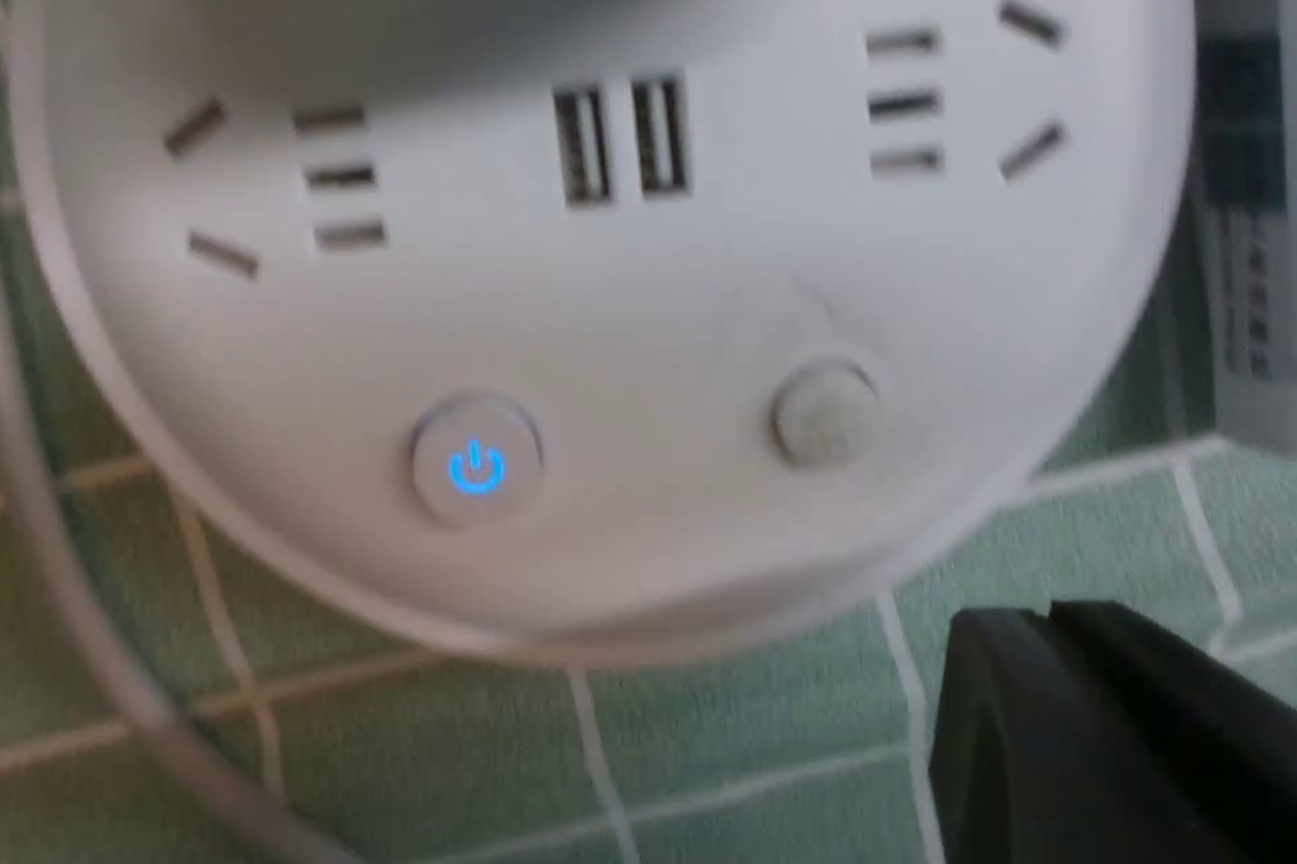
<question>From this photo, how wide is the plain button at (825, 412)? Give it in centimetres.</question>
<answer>1.3 centimetres</answer>
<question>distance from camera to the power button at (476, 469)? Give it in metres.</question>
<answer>0.143 metres</answer>
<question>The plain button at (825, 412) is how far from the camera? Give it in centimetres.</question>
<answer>14.6 centimetres</answer>
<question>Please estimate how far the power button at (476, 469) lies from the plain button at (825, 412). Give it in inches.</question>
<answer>1.7 inches</answer>
